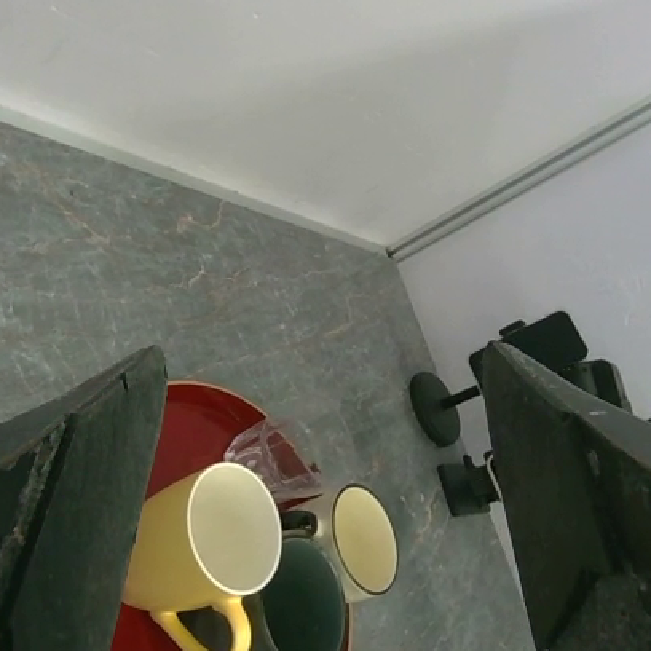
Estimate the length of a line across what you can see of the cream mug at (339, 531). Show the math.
True size ≈ 8.6 cm
Edge pixels: (322, 494), (370, 597)
Size in pixels = √((370 − 322)² + (597 − 494)²) = 114 px
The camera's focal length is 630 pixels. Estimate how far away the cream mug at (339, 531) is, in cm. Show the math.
Depth = focal length × true size / size in pixels = 630 × 8.6 / 114 = 47.5 cm
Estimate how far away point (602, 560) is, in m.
0.083
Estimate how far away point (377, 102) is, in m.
0.735
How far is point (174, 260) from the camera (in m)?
0.629
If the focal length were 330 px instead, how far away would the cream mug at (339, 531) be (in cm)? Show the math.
Depth = focal length × true size / size in pixels = 330 × 8.6 / 114 = 24.9 cm
